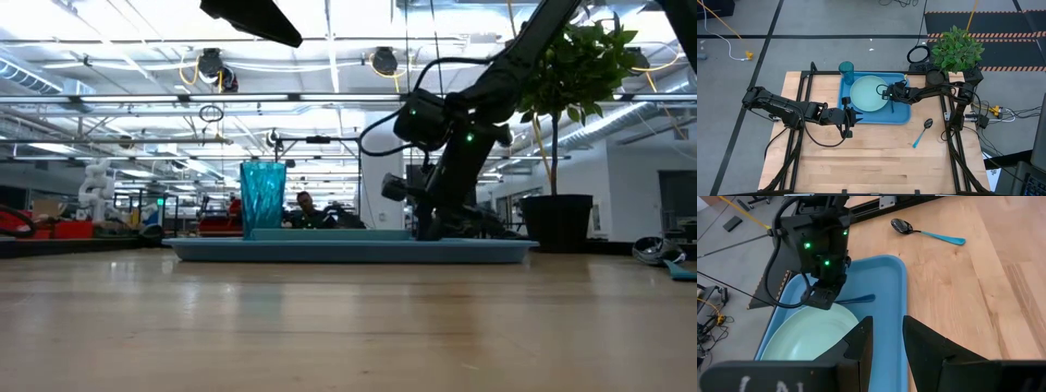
How far do I need to slide sideways to line up with the spoon at pixel (945,238) (mm)? A rough figure will do.
Right by 160 mm.
The handle at pixel (859,298), left of the hand or right of it?
Left.
would 800 mm of forward travel leave the gripper short of the spoon at pixel (945,238)
True or false?
False.
